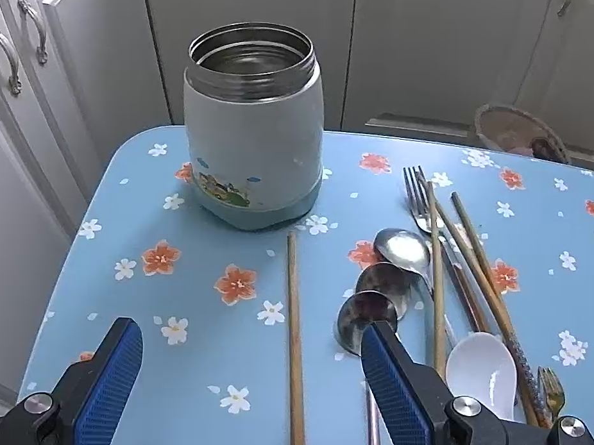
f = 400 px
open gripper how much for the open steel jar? 93 mm
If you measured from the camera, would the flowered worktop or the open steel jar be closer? The open steel jar
